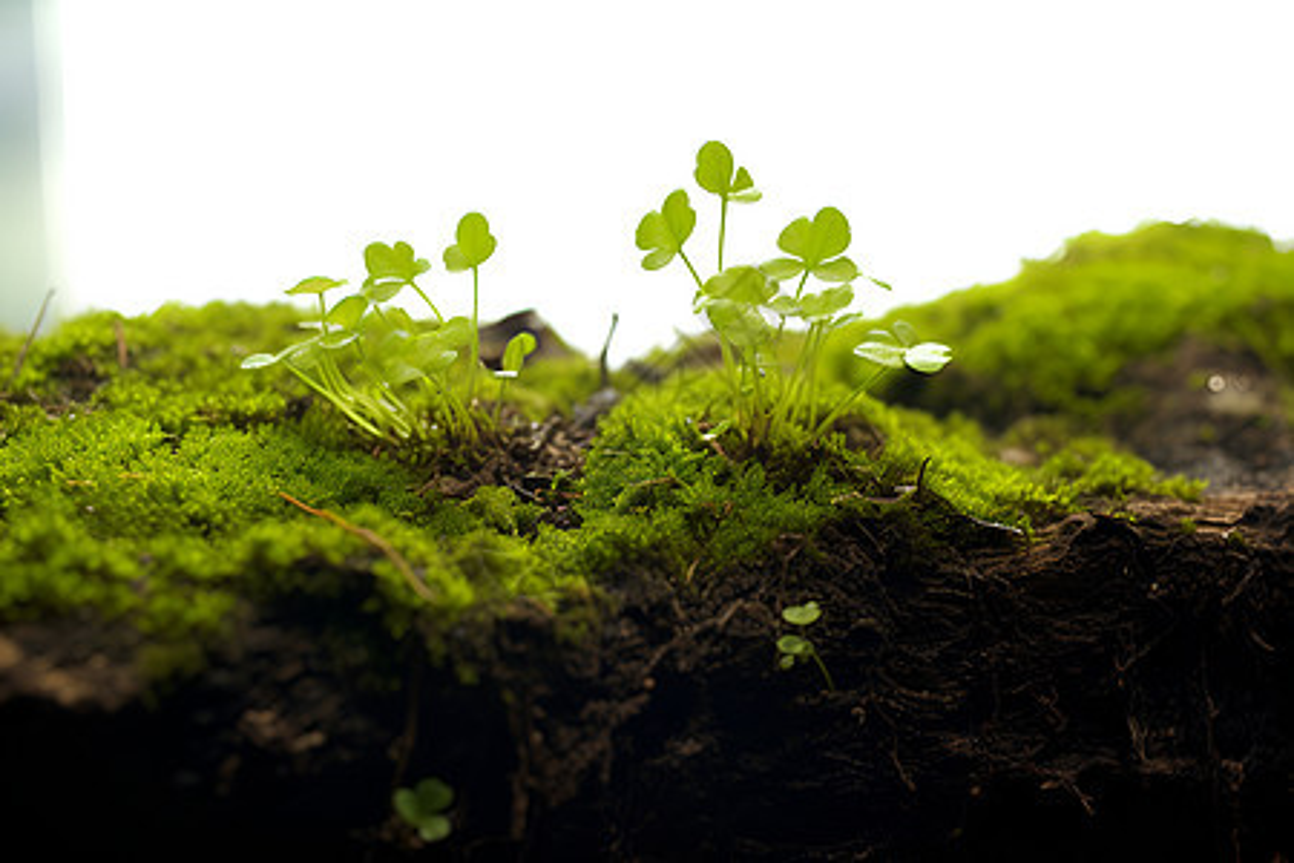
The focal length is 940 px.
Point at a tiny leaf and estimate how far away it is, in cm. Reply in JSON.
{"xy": [665, 231], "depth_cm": 15.5}
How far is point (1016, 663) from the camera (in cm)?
14.4
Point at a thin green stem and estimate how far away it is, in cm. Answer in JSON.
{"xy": [475, 335], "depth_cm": 16.2}
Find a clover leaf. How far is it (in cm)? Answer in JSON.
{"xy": [815, 248], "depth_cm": 15.1}
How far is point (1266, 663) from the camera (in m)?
0.154
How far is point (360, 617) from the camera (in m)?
0.118
